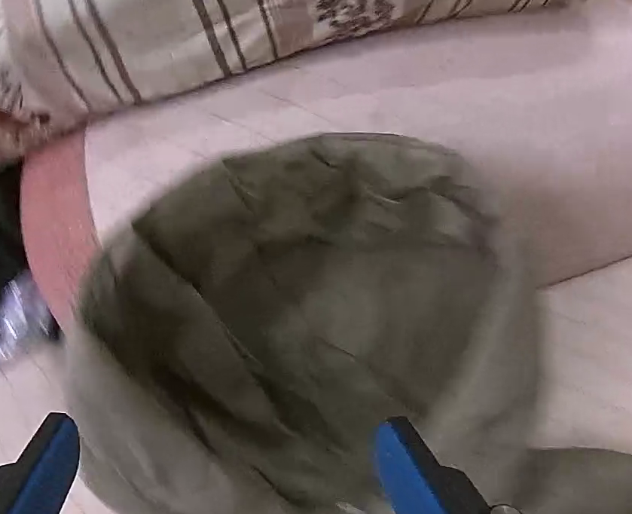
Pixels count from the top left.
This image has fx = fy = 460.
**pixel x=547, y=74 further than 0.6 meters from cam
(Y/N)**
N

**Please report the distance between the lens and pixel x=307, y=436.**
roughly 0.276 meters

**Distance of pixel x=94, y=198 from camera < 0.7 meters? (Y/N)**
Y

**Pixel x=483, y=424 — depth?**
roughly 0.231 meters

